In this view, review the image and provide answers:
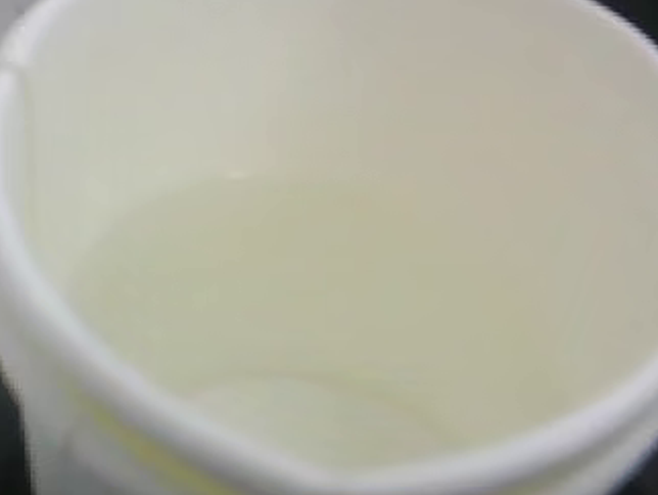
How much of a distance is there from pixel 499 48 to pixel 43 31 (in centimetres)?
4.9

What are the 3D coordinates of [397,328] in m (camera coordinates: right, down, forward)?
(0.009, 0.010, 0.133)

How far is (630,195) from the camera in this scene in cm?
10.1

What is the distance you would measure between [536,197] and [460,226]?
0.012 m

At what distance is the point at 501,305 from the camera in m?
0.122

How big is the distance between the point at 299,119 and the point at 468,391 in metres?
0.042

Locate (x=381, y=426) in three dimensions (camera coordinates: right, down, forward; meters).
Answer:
(0.007, 0.024, 0.138)

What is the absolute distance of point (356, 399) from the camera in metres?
0.140

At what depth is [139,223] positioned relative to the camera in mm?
116

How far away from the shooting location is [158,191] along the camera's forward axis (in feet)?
0.378

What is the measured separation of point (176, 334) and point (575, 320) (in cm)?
5.0

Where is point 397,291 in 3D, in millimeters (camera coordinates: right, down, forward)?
(9, 6, 130)

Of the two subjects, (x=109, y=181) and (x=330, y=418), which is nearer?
(x=109, y=181)

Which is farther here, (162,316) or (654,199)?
(162,316)

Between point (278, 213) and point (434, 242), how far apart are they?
19 mm

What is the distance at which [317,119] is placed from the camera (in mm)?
117

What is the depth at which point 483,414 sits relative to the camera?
128 millimetres

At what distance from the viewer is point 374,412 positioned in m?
0.139

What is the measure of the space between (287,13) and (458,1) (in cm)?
1.9

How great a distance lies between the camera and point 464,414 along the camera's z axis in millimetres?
131
